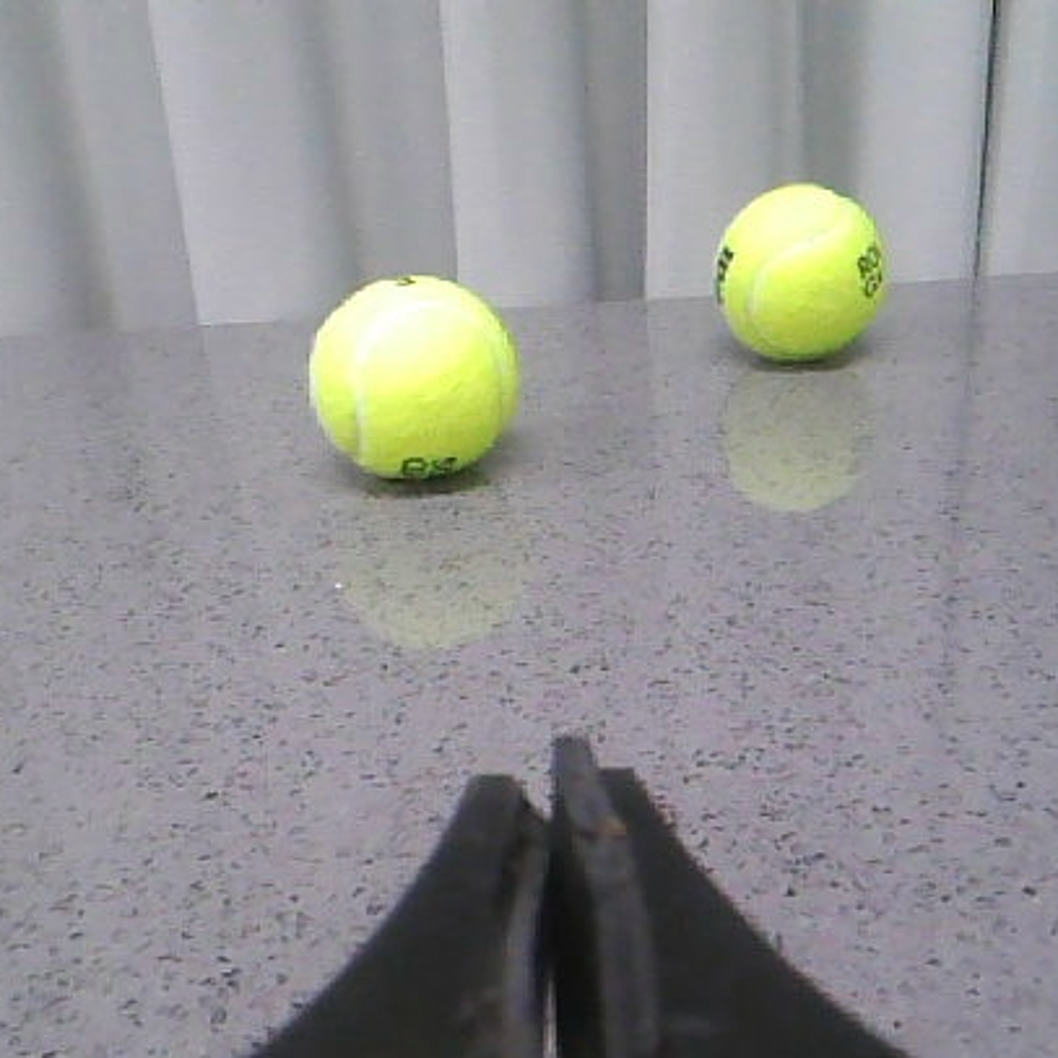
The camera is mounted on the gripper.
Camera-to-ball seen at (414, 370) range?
around 41.5cm
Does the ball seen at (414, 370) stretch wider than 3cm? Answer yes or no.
yes
